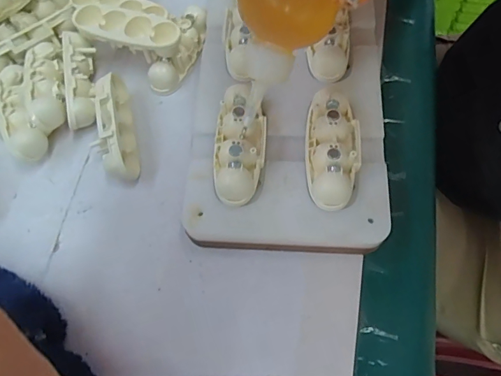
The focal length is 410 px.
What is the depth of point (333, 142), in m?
0.19
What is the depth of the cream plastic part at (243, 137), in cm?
20.2
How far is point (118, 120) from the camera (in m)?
0.22
